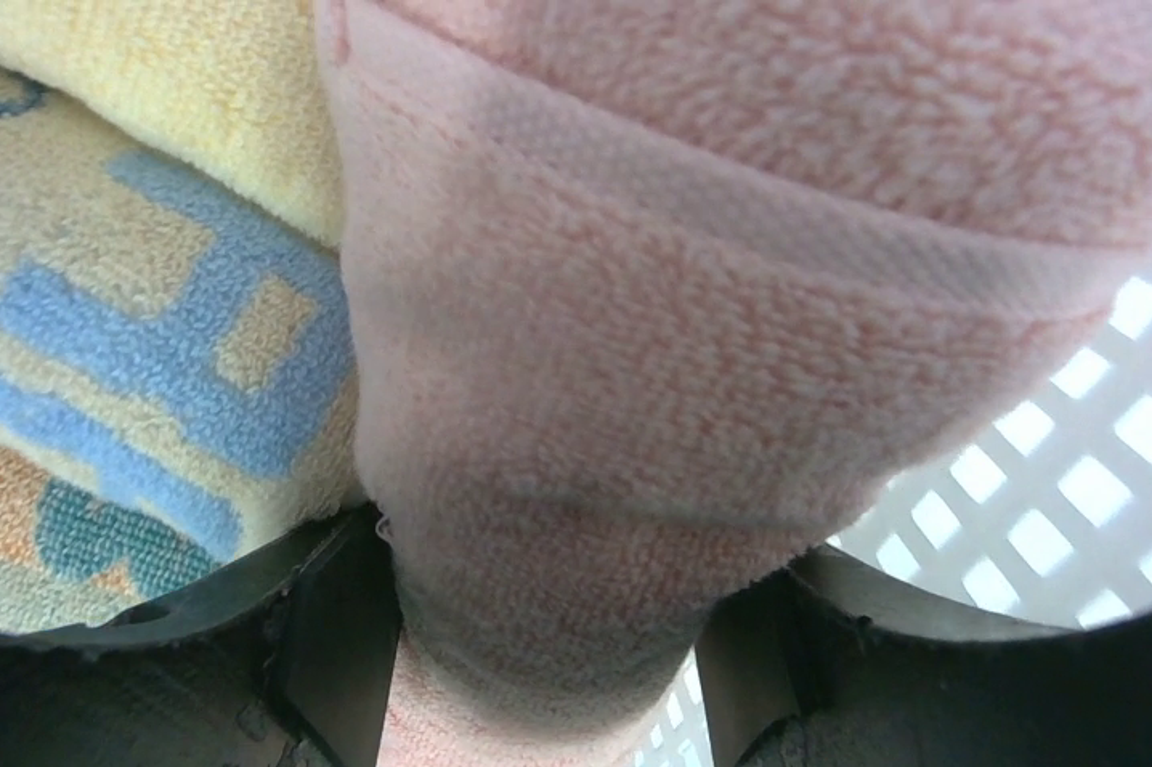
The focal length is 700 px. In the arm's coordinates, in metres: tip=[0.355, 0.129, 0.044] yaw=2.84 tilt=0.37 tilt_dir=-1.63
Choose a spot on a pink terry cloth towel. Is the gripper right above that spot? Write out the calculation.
Pink terry cloth towel: pixel (753, 228)
Spot straight below the gripper: (544, 473)
Error right in the image: about 0.025 m
Error up in the image: about 0.073 m
Image right, in the arm's axes = (cos(yaw), sin(yaw)) = (cos(2.84), sin(2.84)) = (-0.955, 0.297)
Image up, in the arm's axes = (-sin(yaw), cos(yaw)) = (-0.297, -0.955)
Move = error right * image right + error up * image up = 0.025 * (-0.955, 0.297) + 0.073 * (-0.297, -0.955) = (-0.046, -0.062) m
New position = tip + move = (0.355, 0.129) + (-0.046, -0.062) = (0.309, 0.067) m
Distance to move = sqrt((-0.046)^2 + (-0.062)^2) = 0.077 m
Lined up (within 0.02 m)? 0.077 >= 0.02, so no
